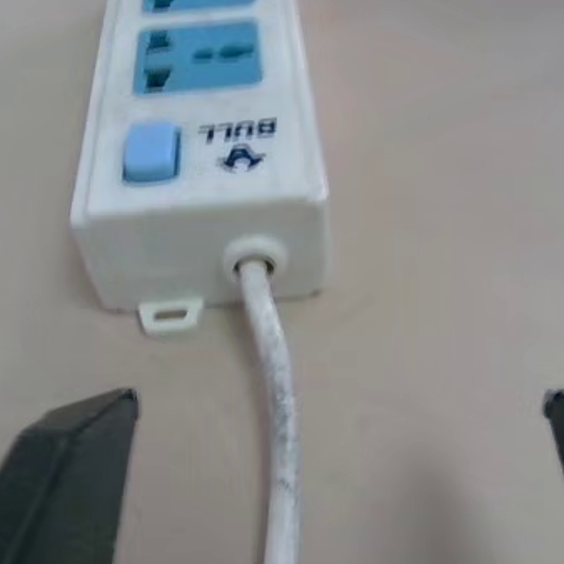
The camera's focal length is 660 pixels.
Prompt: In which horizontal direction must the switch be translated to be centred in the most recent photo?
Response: Right

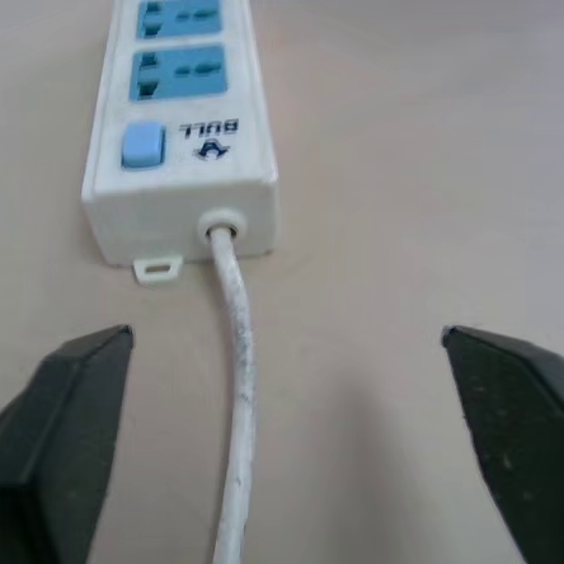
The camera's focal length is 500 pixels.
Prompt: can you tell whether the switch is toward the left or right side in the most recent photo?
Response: Left

